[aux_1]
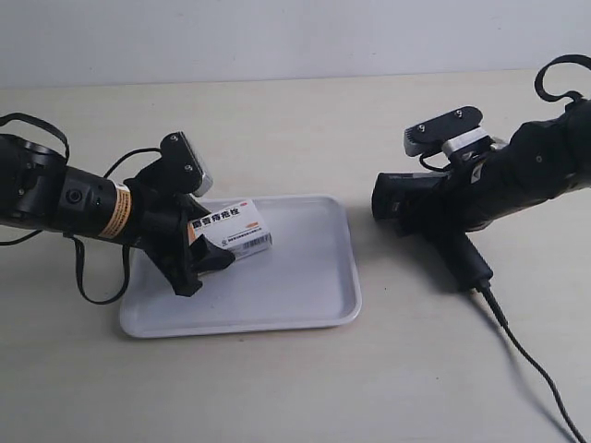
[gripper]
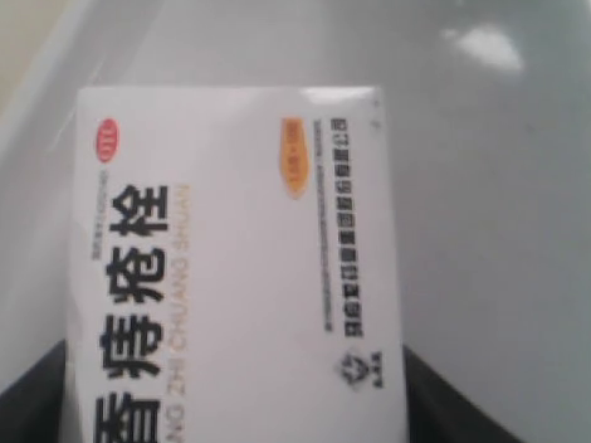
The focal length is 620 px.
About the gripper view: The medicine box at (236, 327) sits 3 cm from the gripper's fingertips.
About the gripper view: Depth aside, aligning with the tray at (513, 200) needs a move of 6 cm right and 3 cm up.
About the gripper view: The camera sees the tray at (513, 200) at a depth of 14 cm.
